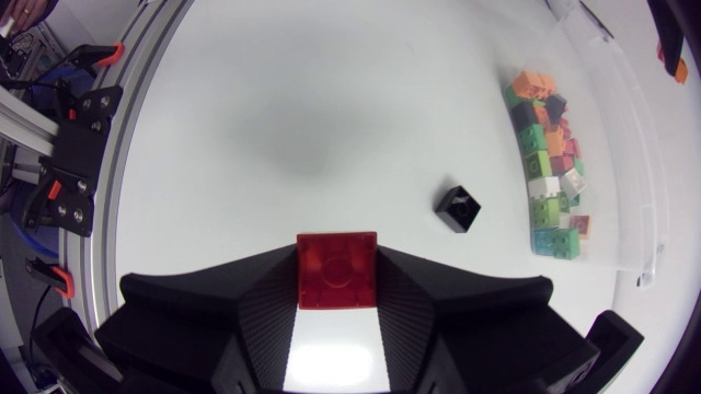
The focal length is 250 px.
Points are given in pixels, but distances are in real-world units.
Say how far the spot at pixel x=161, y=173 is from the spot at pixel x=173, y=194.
The distance is about 2.8 cm.

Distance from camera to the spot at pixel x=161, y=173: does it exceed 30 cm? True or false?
false

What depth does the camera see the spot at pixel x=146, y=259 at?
That's 18.2 cm.

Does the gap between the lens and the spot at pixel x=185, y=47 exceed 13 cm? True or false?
true

